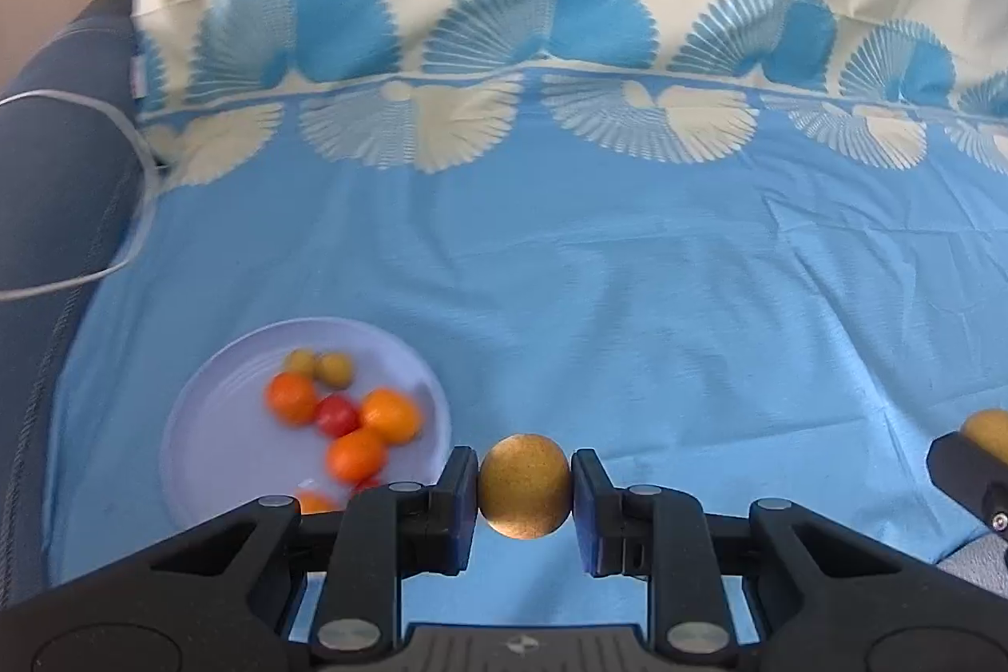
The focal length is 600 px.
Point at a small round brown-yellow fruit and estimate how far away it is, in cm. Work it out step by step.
Position in the image: (524, 486)
Edges: (525, 434), (525, 539)
Size in the image = 539 - 434 = 105 px
Physical size ≈ 2.4 cm
Distance from the camera = focal length × physical size / size in the image = 600 × 2.4 / 105 = 13.7 cm
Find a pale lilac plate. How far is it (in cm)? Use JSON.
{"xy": [224, 416], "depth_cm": 38.0}
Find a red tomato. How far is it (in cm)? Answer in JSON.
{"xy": [336, 416], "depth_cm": 37.4}
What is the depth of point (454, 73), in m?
0.651
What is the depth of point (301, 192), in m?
0.548
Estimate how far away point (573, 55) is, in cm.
63.8
